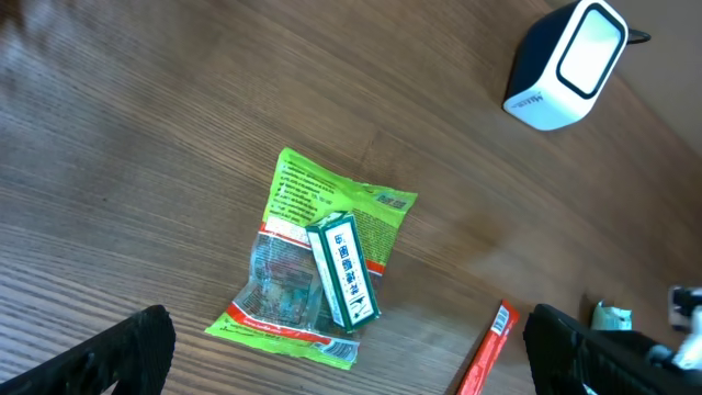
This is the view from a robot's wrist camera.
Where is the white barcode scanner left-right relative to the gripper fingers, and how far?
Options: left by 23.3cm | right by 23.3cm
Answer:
right by 23.3cm
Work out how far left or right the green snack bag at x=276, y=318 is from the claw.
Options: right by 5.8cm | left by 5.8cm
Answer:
left by 5.8cm
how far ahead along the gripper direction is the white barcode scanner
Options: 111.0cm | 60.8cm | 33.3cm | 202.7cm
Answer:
33.3cm
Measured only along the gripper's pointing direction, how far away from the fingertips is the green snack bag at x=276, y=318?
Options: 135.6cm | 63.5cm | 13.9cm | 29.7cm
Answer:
13.9cm
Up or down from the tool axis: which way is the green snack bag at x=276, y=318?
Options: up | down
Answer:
down
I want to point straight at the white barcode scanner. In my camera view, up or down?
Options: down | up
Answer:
up
